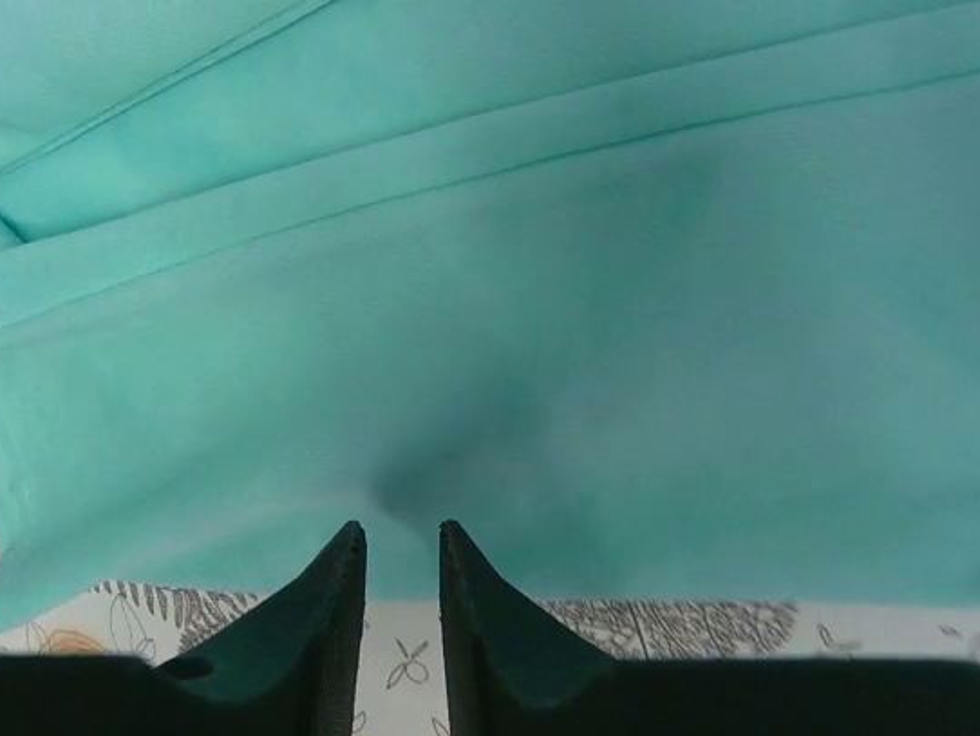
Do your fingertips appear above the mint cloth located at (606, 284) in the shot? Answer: no
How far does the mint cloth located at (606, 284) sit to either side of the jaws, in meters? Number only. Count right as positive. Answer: +0.041
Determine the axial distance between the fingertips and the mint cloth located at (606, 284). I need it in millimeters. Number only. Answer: 33
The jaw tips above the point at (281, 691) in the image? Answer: yes
